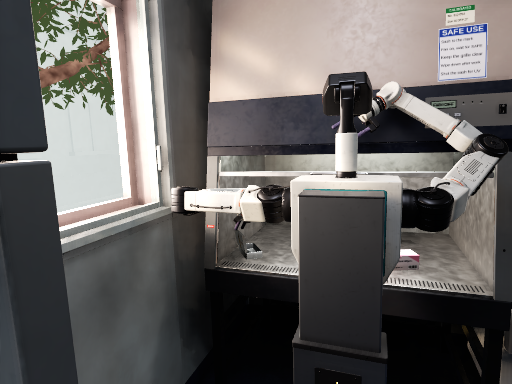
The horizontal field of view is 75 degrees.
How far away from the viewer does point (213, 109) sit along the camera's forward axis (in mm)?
1675

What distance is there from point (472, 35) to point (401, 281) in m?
1.036

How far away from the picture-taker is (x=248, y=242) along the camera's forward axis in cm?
205.3

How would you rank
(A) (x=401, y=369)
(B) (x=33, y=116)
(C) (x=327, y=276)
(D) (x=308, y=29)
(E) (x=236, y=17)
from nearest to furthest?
(B) (x=33, y=116) → (C) (x=327, y=276) → (D) (x=308, y=29) → (E) (x=236, y=17) → (A) (x=401, y=369)

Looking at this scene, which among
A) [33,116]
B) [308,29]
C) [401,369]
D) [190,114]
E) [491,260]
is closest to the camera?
[33,116]

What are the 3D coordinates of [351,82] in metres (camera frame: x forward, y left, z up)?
(0.994, -0.285, 0.327)

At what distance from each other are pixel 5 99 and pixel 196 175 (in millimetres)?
1657

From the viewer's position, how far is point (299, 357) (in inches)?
36.13

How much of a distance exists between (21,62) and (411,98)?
4.144ft

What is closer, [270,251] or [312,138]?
[312,138]

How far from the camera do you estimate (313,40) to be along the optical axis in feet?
5.005

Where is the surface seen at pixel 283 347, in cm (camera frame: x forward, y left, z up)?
(232.3, -19.2, -108.5)

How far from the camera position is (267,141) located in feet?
5.172

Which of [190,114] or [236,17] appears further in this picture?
[190,114]

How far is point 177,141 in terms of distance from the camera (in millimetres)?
1753

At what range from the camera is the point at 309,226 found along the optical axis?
86.9cm

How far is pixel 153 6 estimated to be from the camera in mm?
1548

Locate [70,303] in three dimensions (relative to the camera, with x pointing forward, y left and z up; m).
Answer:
(1.151, 0.641, -0.385)

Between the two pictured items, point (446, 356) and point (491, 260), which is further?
point (446, 356)

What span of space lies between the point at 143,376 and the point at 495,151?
1.688 m

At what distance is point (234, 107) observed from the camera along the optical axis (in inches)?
64.44

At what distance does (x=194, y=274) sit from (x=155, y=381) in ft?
1.853

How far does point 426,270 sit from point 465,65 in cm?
89.4
